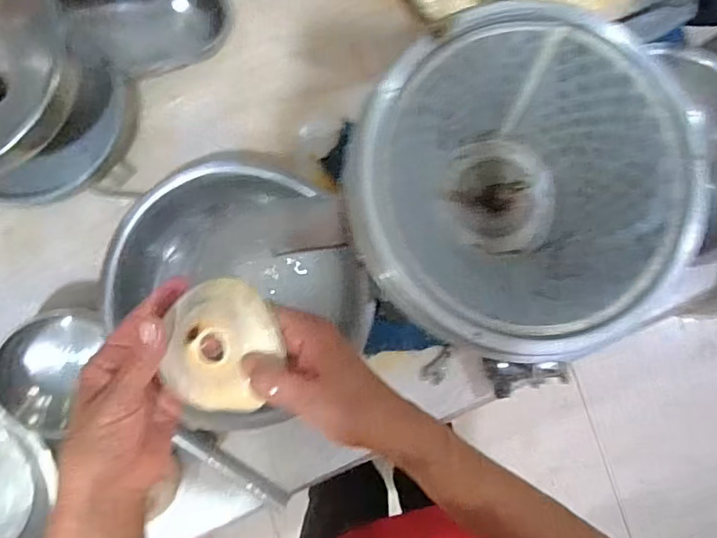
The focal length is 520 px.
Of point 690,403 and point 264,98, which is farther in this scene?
point 690,403

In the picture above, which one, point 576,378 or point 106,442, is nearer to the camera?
point 106,442

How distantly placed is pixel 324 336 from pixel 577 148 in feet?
0.796

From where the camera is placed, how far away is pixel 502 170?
429 millimetres

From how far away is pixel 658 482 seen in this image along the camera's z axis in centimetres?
140.1

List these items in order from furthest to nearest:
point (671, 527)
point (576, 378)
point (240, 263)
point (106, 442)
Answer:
point (671, 527), point (576, 378), point (240, 263), point (106, 442)

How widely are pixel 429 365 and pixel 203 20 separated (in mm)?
577

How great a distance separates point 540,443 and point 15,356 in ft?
3.843

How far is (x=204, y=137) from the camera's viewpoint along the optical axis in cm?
76.1

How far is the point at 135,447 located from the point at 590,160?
37.9 centimetres

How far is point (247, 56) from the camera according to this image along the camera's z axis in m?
0.755

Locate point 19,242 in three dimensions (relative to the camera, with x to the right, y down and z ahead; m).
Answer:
(-0.447, -0.036, 0.736)

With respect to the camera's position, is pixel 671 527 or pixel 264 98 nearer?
pixel 264 98

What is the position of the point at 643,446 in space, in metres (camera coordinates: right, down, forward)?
(0.797, 0.495, 1.413)

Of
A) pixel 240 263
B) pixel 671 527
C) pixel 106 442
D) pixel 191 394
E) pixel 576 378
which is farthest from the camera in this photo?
pixel 671 527

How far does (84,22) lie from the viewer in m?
0.665

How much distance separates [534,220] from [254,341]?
0.246m

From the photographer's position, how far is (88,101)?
68.6 cm

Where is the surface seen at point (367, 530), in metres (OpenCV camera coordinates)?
(0.016, 0.368, 0.750)

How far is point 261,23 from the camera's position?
0.748m

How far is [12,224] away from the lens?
73.7 cm

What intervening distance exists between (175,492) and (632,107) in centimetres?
70.7

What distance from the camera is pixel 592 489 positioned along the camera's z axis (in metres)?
1.284
